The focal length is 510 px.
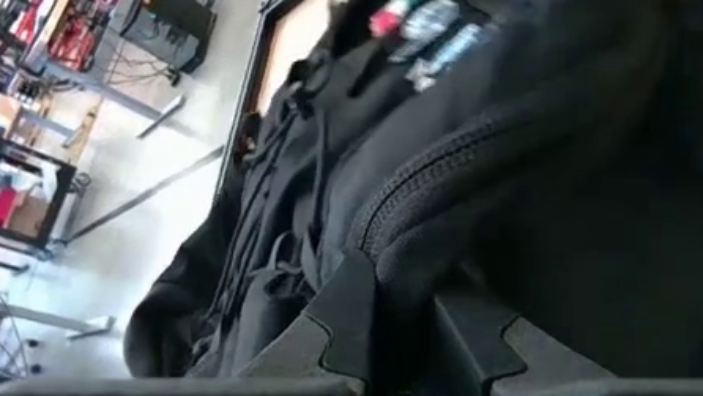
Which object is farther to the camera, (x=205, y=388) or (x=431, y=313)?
(x=431, y=313)

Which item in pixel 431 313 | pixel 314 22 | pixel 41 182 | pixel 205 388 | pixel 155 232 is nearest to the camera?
pixel 205 388

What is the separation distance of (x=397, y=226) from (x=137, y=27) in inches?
149.51

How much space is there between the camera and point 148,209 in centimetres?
330.1

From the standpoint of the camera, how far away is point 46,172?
173.77 inches

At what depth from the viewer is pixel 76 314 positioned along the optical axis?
11.269 feet

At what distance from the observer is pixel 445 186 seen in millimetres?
91

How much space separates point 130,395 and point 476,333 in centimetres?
4.9

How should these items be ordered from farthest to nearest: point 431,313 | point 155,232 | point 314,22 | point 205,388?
point 155,232, point 314,22, point 431,313, point 205,388

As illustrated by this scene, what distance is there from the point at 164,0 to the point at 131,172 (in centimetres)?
128.7

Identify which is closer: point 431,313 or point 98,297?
point 431,313

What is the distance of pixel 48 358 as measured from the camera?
137.02 inches

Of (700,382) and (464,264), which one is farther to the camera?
(464,264)

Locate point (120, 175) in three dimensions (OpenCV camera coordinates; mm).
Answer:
(-1839, -178, 4040)

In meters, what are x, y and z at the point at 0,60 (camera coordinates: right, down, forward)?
(-2.400, -0.939, 3.425)

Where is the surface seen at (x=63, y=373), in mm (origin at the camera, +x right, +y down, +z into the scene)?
(-1805, 1097, 3195)

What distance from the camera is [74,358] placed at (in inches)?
123.92

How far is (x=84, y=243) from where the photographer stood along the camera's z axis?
400.4 centimetres

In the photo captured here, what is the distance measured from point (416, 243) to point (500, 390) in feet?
0.108

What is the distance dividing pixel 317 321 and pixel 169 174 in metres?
3.429

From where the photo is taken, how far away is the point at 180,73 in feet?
12.716

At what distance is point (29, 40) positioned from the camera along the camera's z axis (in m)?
3.402
